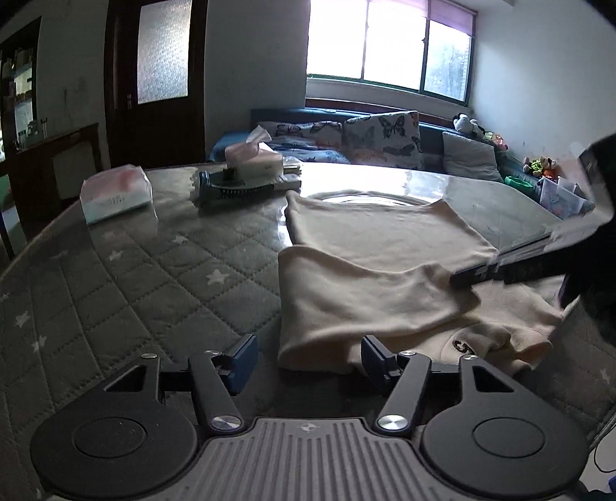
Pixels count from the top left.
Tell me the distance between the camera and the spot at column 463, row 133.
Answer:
2.142 m
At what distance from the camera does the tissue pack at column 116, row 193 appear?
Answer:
0.347 m
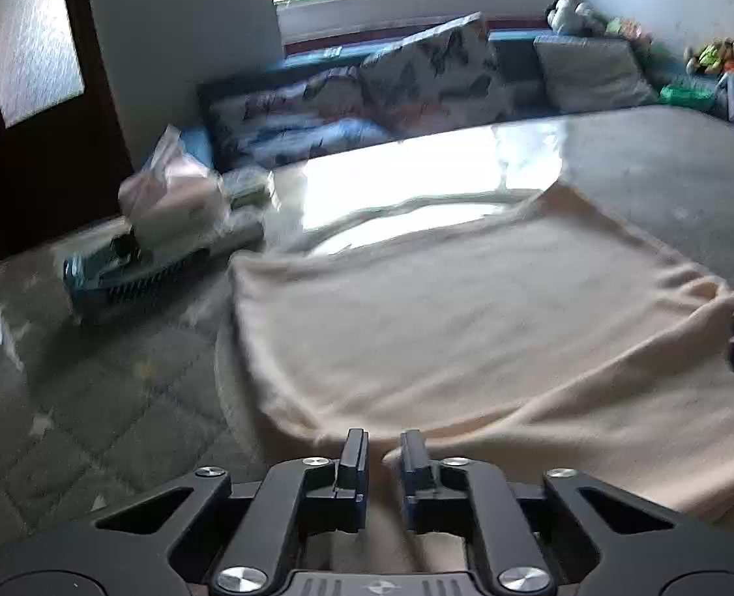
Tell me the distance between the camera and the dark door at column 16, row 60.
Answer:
1.770 m
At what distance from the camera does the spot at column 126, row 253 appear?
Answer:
0.380 m
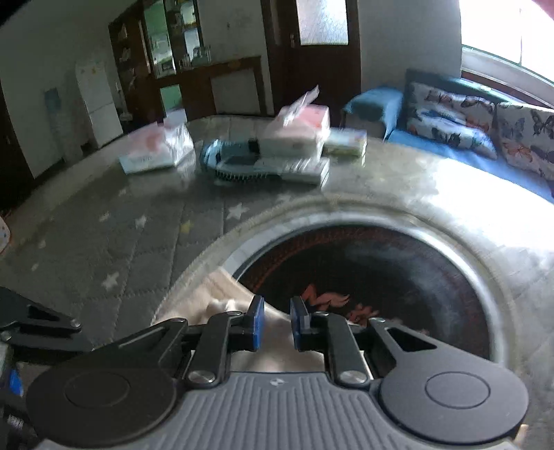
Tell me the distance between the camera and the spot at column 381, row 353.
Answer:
0.071 m
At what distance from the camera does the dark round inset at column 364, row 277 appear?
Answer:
0.218 m
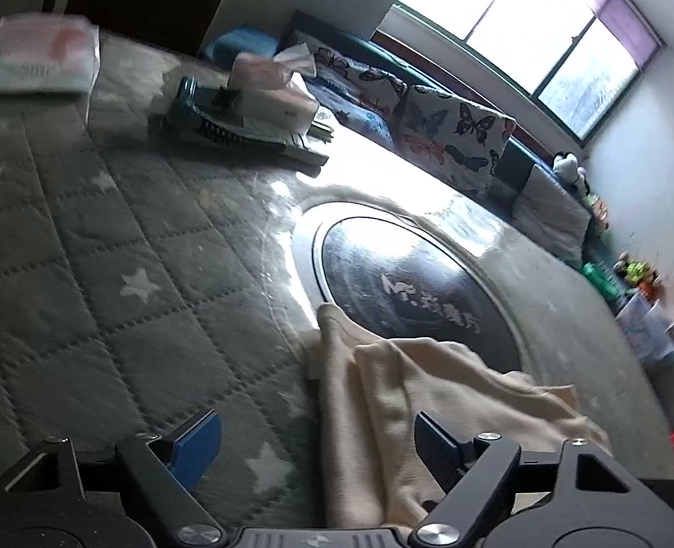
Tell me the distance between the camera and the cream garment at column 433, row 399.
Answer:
0.222 m
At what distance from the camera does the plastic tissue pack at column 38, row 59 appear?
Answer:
0.245 m
